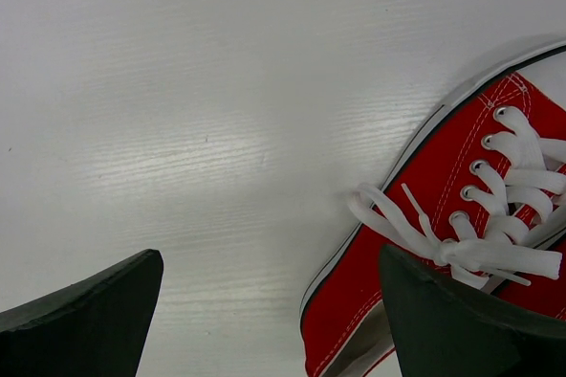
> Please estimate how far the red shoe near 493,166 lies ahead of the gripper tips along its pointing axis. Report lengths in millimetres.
The red shoe near 493,166 is 63 mm ahead.
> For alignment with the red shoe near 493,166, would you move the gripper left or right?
The red shoe near 493,166? right.
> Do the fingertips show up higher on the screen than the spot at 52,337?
Yes.
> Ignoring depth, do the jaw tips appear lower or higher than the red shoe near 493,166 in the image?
The jaw tips are lower in the image.
